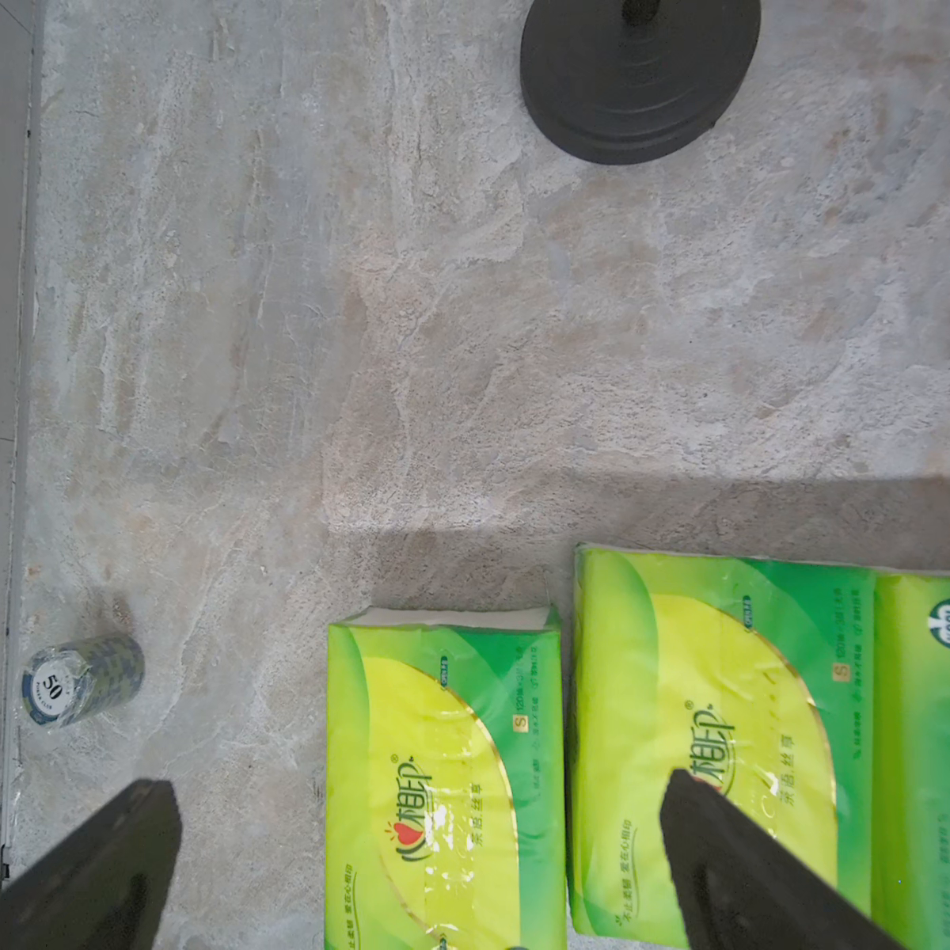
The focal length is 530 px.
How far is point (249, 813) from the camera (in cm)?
28.5
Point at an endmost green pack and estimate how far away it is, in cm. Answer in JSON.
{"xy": [446, 734], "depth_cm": 20.1}
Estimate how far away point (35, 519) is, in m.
0.328
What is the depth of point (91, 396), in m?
0.325
